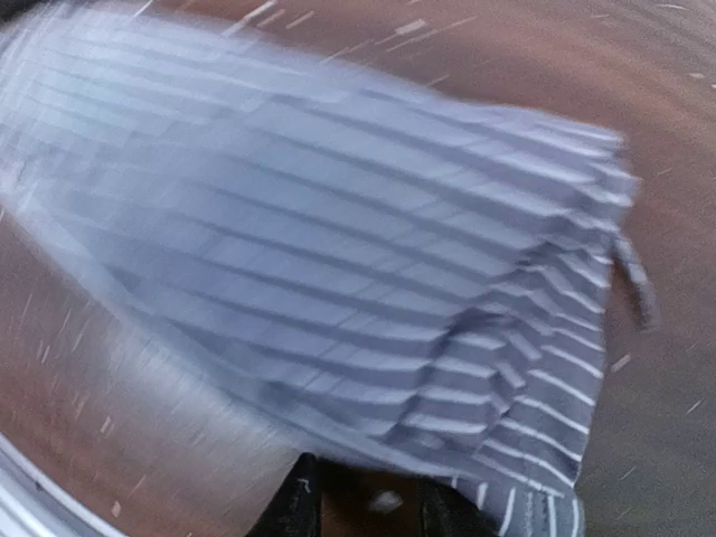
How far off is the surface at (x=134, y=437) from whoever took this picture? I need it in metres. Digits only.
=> 0.099
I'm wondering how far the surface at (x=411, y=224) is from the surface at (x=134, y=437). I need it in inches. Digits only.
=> 4.3
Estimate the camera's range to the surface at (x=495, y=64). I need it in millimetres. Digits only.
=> 96
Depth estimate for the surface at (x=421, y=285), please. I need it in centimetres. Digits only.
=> 9.3
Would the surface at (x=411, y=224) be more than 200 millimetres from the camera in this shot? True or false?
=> false
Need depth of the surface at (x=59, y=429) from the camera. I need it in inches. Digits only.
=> 4.0
